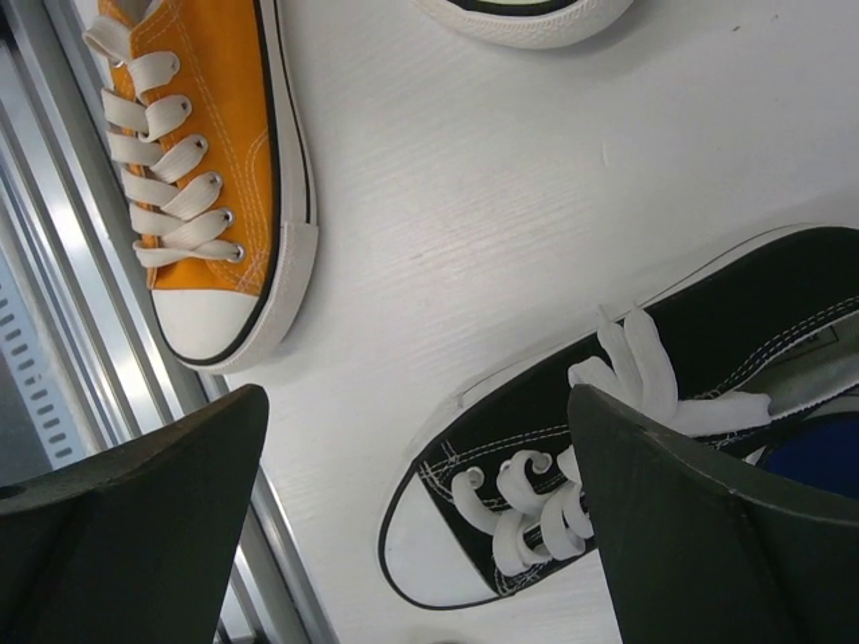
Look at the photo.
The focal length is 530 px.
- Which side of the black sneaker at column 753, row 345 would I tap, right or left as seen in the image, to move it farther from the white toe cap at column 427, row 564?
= left
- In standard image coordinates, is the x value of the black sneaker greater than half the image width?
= yes
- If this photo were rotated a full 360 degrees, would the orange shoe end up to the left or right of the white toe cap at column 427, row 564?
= left
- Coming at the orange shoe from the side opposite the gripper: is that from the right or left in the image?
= left
